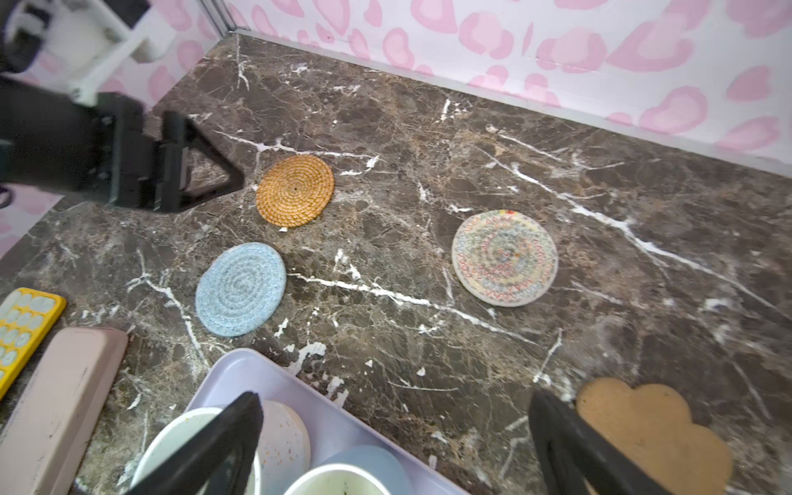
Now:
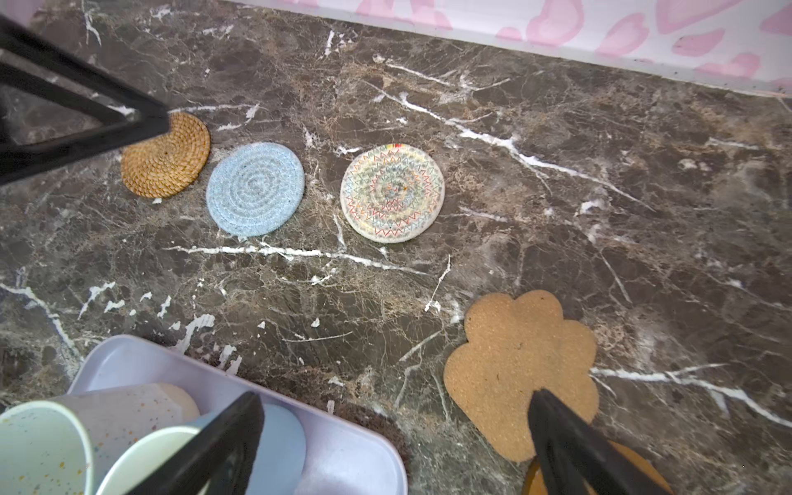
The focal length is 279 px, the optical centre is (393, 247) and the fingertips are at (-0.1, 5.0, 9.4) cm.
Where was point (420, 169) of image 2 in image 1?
[533, 238]
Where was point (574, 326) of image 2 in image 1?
[705, 433]
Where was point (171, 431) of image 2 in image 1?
[340, 467]
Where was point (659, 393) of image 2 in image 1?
out of view
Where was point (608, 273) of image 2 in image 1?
[741, 381]
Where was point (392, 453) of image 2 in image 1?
out of view
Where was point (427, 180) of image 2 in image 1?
[540, 250]
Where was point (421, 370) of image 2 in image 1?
[528, 445]
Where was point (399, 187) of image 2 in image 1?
[510, 252]
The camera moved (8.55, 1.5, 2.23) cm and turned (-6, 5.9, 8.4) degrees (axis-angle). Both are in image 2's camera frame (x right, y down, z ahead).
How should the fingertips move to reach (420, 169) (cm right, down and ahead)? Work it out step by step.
Match in image 1: (533, 238)
Lens distortion: small
With the camera's turn undone = (533, 238) rotated by (6, -5.9, -8.4) degrees = (495, 192)
Shift in x = 495 - 420 = 75 px
Pixels from centre = 495 - 393 = 102 px
Depth = (focal length * move right - pixels from centre * move ahead) / shift = (279 * 8.55 - 102 * 2.23) / 75 = (2385.45 - 227.46) / 75 = 2157.99 / 75 = 28.8 cm
Right of the camera ~ 2.8 cm
Down from the camera ~ -7.5 cm
Offset = (right, down, depth) - fingertips = (2.8, -7.5, 28.8) - (-0.1, 5.0, 9.4) = (2.9, -12.5, 19.4) cm
Between the fingers? no
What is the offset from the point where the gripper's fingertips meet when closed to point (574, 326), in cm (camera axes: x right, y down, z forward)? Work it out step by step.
Match in image 1: (705, 433)
Lens distortion: small
With the camera's turn undone = (705, 433) rotated by (6, -5.9, -8.4) degrees = (652, 340)
Shift in x = 652 - 574 = 78 px
Pixels from centre = 652 - 393 = 259 px
Depth = (focal length * move right - pixels from centre * move ahead) / shift = (279 * 8.55 - 259 * 2.23) / 78 = (2385.45 - 577.57) / 78 = 1807.88 / 78 = 23.2 cm
Right of the camera ~ 15.2 cm
Down from the camera ~ 6.2 cm
Offset = (right, down, depth) - fingertips = (15.2, 6.2, 23.2) - (-0.1, 5.0, 9.4) = (15.3, 1.2, 13.8) cm
Between the fingers? no
